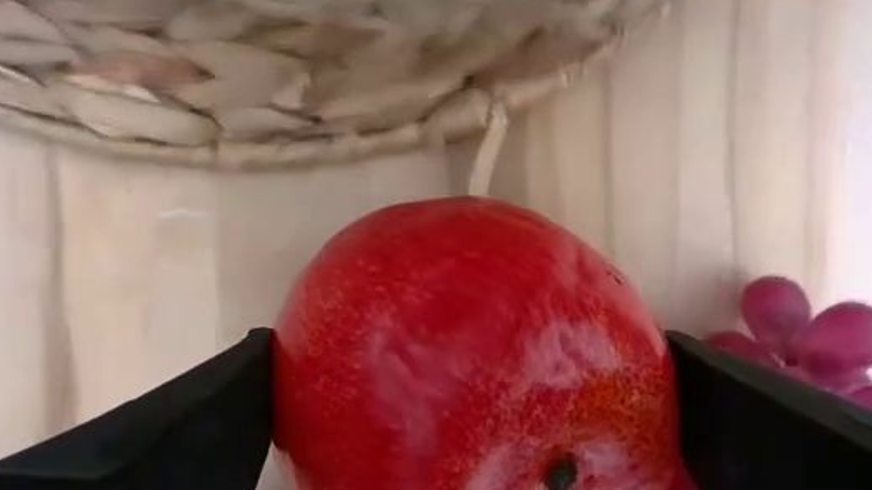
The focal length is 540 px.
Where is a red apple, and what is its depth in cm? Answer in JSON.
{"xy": [469, 379], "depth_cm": 7.8}
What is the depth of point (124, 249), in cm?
16.1
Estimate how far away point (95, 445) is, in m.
0.062
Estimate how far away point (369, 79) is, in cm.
14.7
